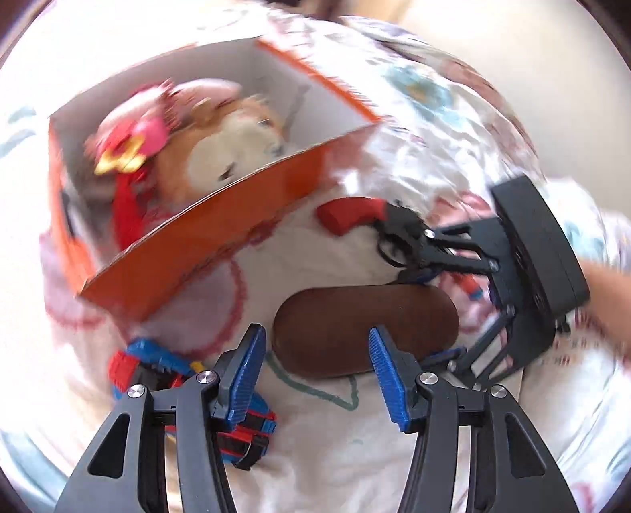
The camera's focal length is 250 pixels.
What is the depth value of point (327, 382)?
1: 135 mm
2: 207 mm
2
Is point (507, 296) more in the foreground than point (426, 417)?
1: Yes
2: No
2
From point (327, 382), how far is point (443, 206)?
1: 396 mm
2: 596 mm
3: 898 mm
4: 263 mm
4
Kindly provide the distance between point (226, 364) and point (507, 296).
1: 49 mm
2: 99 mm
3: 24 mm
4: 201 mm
4
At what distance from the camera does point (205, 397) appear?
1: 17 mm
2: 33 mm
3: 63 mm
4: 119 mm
3
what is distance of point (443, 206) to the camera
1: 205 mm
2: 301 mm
2
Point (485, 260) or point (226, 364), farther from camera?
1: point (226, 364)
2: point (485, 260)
2
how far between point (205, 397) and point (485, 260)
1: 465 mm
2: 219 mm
2
